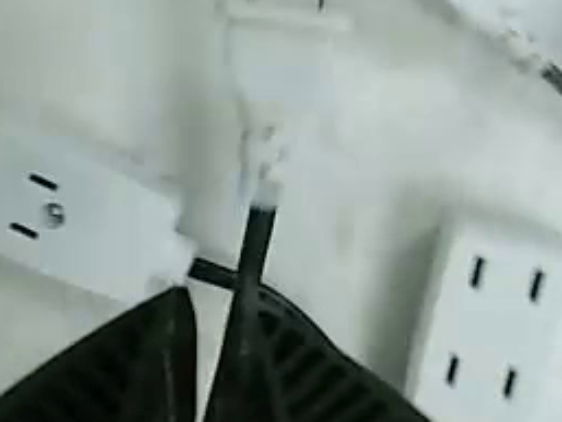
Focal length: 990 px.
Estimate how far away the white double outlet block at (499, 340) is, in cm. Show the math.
True size ≈ 2.8 cm
Endpoints: (420, 320), (549, 353)
Size in the image = √((549 - 420)² + (353 - 320)²) = 133 px
Distance = focal length × true size / size in the image = 990 × 2.8 / 133 = 20.8 cm
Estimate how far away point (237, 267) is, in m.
0.24
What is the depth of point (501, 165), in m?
0.22
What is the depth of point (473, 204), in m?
0.22
